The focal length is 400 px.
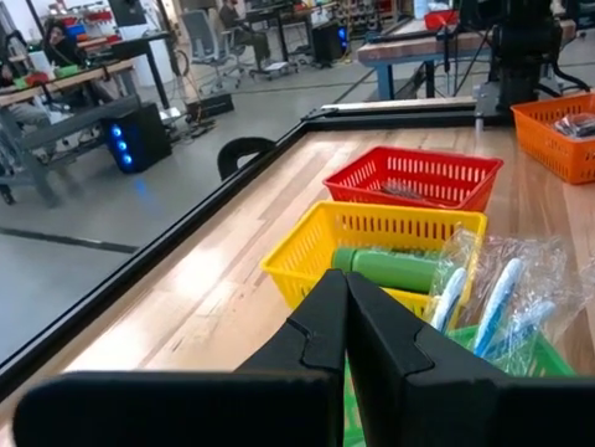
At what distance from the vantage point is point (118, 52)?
119.43 inches

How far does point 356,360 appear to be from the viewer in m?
0.086

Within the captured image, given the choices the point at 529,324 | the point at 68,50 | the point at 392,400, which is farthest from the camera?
the point at 68,50

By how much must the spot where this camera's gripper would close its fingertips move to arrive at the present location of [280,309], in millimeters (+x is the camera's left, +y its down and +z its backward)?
(30, 67, -297)

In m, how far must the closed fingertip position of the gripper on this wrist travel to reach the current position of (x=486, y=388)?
0.072

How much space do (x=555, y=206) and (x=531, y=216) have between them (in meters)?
0.039

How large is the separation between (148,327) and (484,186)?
392 millimetres

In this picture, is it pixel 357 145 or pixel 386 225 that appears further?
pixel 357 145

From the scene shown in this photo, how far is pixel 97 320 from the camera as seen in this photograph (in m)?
0.445

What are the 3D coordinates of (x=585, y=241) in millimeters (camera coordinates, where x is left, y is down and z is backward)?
(-300, 19, -406)

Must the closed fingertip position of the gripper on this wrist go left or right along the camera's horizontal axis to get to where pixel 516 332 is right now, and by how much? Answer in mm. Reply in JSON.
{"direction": "right", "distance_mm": 113}

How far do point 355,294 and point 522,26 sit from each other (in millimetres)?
638

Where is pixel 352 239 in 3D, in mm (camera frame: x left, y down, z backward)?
(-62, 17, -447)

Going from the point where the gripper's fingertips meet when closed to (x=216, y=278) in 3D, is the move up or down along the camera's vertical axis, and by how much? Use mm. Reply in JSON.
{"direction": "down", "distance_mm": 45}

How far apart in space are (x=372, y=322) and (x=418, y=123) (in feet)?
2.709

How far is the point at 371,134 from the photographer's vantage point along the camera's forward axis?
0.862 m

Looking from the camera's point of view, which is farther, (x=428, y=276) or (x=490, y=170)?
(x=490, y=170)

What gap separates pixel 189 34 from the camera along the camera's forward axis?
4.015 metres

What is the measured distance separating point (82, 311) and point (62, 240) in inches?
92.14

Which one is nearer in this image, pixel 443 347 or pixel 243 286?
pixel 443 347

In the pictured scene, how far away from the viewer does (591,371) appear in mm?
277

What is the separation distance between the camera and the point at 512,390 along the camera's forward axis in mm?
34

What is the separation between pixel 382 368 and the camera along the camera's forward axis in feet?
0.224

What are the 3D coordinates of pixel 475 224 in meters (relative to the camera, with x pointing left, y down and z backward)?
(-0.162, 0.001, -0.360)

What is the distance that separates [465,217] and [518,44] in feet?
1.217

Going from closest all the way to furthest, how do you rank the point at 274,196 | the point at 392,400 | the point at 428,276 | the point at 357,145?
1. the point at 392,400
2. the point at 428,276
3. the point at 274,196
4. the point at 357,145

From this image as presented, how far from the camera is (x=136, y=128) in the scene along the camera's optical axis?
316.8cm
